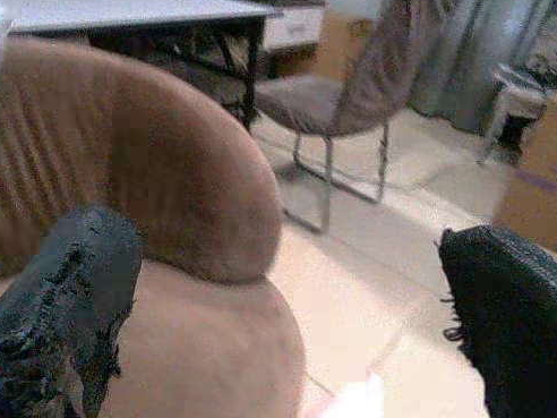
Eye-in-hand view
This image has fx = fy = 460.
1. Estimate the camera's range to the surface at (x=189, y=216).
76 centimeters
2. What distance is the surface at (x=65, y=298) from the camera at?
7 centimeters
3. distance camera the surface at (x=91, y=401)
7 centimeters
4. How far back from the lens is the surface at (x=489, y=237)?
9 centimeters
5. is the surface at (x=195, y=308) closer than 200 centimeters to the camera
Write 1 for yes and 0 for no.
1
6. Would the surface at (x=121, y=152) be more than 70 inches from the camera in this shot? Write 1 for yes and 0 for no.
0
